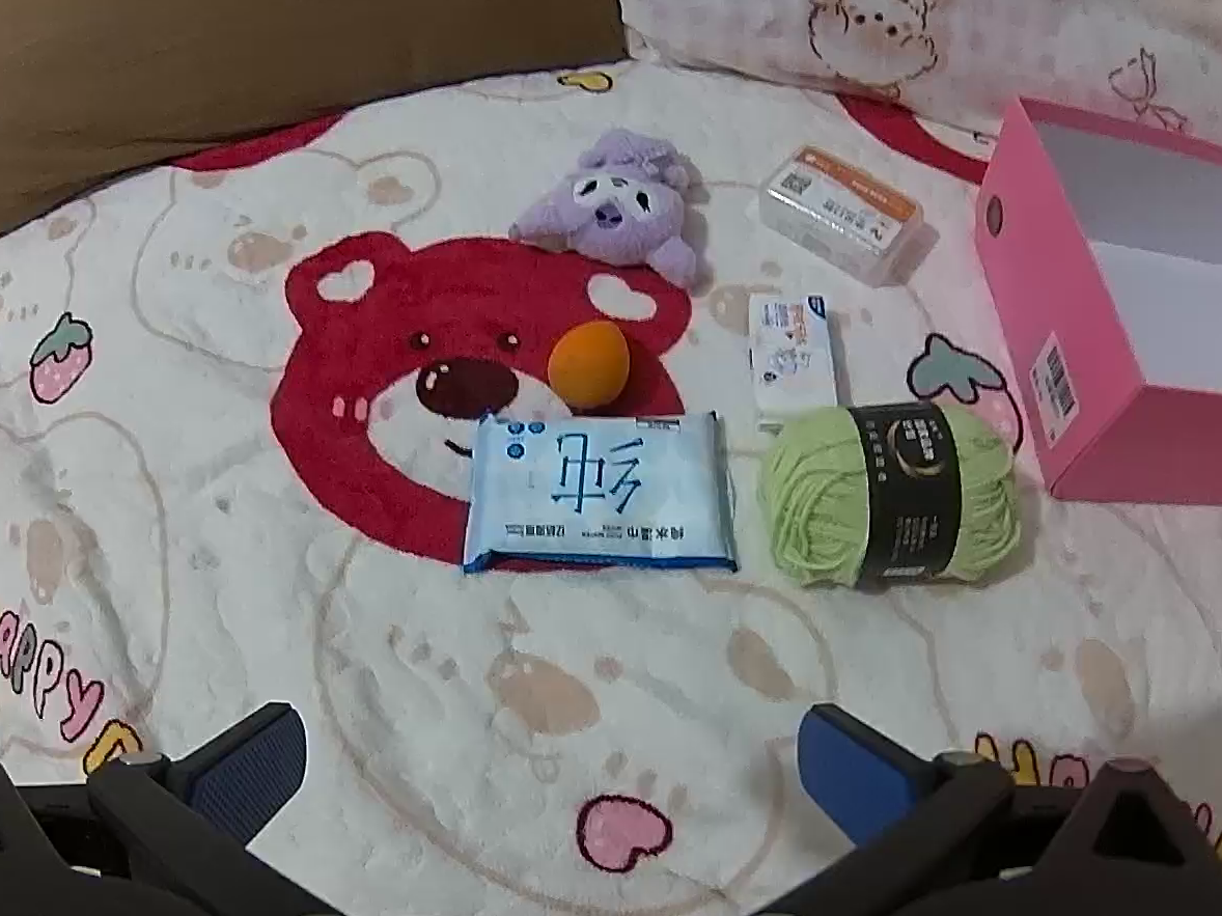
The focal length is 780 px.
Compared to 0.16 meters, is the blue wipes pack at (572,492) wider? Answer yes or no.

No.

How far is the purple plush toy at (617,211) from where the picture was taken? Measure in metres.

0.409 meters.

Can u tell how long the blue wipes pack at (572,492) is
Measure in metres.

0.121 meters.

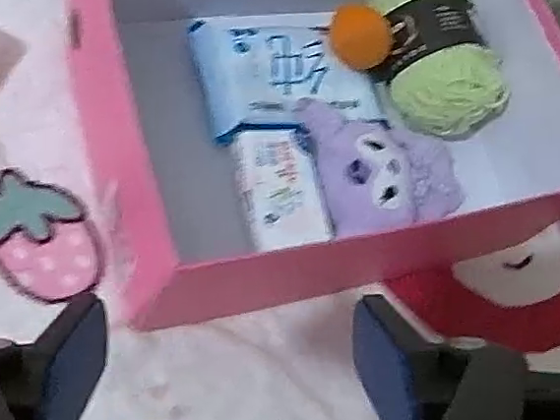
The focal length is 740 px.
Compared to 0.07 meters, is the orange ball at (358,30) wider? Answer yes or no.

No.

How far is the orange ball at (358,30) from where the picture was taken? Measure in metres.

0.457 meters.

